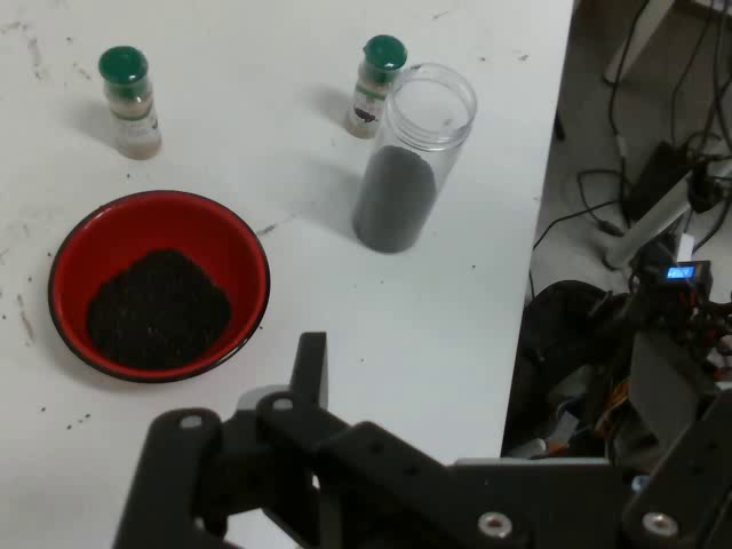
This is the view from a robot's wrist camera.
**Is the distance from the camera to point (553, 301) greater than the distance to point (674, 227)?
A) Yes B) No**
B) No

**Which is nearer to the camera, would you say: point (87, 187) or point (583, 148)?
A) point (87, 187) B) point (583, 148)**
A) point (87, 187)

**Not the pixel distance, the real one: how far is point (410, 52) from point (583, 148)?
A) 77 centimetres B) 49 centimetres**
A) 77 centimetres

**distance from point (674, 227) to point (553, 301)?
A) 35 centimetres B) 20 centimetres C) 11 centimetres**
A) 35 centimetres

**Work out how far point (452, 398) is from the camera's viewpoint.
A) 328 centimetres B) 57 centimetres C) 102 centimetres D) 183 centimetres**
B) 57 centimetres

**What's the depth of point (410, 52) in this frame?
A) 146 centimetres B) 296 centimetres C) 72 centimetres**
C) 72 centimetres

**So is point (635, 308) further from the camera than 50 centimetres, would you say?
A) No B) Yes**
B) Yes

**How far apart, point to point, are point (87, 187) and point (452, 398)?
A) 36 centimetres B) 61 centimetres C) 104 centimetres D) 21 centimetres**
A) 36 centimetres

